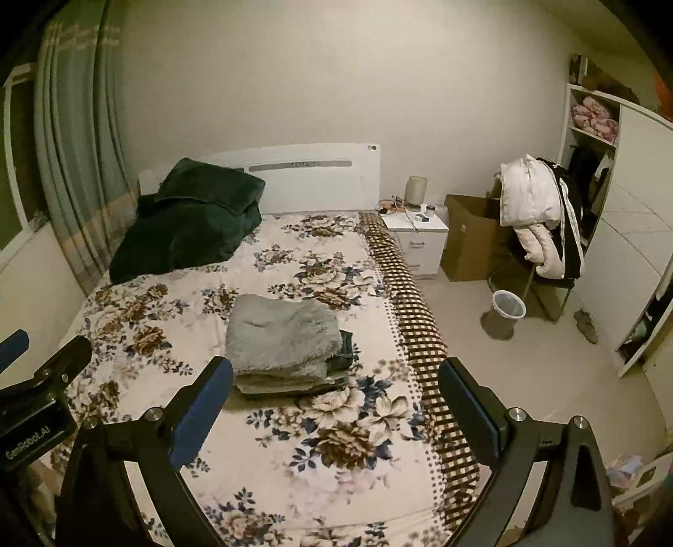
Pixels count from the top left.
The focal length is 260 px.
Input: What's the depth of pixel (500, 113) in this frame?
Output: 4.5 feet
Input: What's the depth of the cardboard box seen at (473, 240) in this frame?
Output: 5.3 feet
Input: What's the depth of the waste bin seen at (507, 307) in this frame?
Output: 4.5 feet
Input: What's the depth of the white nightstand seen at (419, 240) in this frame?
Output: 5.3 feet
